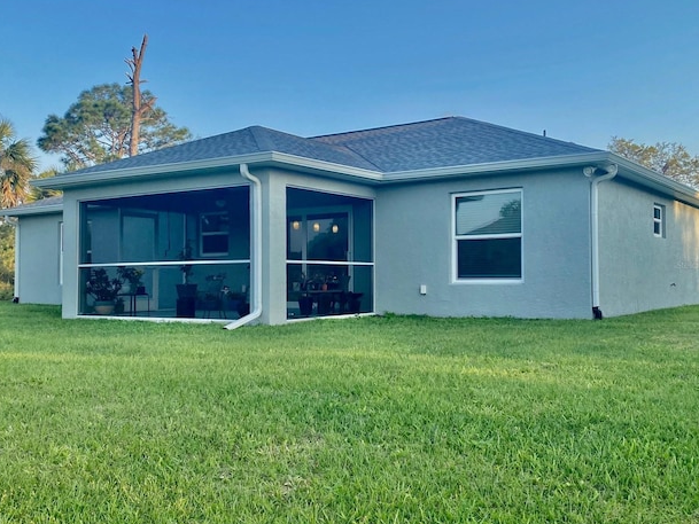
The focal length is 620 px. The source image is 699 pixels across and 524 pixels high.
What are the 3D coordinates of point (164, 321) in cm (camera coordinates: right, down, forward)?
(-303, 98, 1021)

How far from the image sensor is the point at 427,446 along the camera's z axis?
124 inches

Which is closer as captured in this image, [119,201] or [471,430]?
[471,430]

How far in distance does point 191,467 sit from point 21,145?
67.7 ft

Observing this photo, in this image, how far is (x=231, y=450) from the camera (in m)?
3.13

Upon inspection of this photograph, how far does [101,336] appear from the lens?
8010 mm

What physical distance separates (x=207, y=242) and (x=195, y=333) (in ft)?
19.9

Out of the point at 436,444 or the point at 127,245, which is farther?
the point at 127,245

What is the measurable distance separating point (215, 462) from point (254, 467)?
200mm

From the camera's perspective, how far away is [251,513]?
7.90ft

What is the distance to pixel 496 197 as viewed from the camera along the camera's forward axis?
1041cm

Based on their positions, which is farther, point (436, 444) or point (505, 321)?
point (505, 321)

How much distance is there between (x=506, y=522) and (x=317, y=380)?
8.59 feet

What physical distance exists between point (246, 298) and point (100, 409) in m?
7.74

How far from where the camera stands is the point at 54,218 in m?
15.9

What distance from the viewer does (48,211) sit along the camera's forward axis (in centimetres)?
1550

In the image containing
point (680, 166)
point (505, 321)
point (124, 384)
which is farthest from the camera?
point (680, 166)

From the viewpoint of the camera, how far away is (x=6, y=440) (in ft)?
10.9

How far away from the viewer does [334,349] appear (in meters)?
6.65

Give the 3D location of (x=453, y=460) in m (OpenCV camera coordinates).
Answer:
(0.49, 0.94, 2.93)

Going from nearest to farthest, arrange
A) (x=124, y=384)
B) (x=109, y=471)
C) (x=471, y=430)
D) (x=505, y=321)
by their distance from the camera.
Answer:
(x=109, y=471) < (x=471, y=430) < (x=124, y=384) < (x=505, y=321)

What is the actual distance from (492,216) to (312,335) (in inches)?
164

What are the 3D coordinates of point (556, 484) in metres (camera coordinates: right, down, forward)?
(0.88, 0.94, 2.63)
